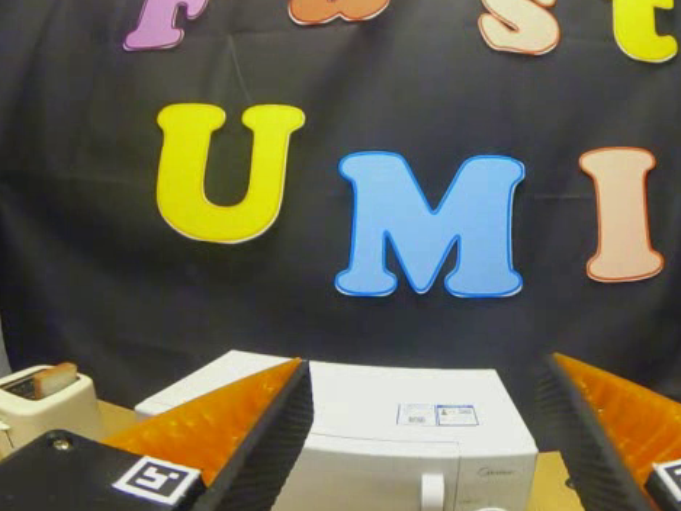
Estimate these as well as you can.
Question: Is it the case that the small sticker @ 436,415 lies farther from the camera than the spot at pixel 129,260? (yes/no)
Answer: No.

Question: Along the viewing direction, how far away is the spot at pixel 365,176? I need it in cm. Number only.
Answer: 89.7

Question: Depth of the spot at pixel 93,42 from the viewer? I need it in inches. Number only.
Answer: 40.0

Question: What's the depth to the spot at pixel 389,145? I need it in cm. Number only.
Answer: 89.5

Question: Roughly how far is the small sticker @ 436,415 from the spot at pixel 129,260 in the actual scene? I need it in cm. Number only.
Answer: 74.0

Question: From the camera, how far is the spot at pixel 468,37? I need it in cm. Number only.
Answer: 87.8

